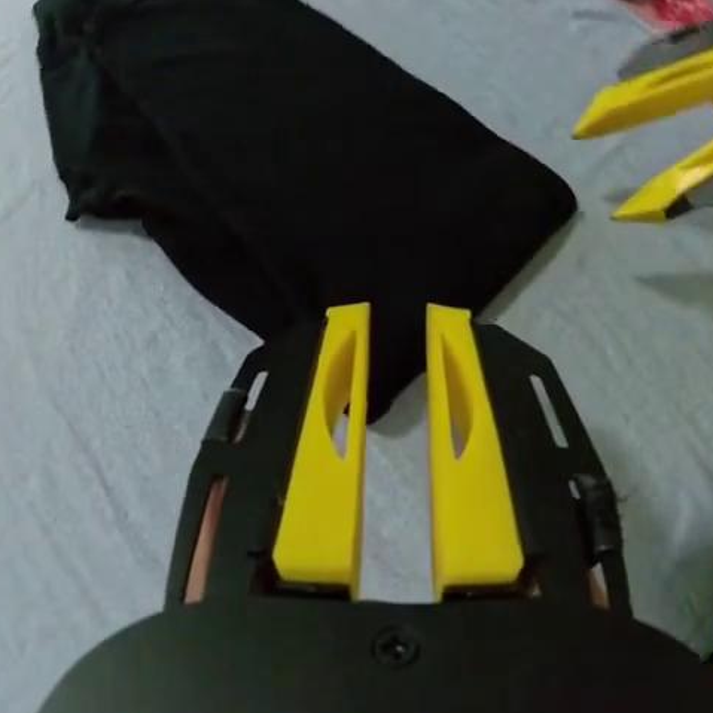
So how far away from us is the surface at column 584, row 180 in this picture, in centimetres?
The camera is 25.5 cm from the surface at column 584, row 180.
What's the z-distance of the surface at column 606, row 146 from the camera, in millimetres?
About 260 mm from the camera.
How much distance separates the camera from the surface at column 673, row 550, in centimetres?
About 20.5 cm from the camera.
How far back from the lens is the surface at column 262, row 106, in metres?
About 0.259 m from the camera.
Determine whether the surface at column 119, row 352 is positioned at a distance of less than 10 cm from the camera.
no
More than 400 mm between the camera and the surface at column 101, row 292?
no
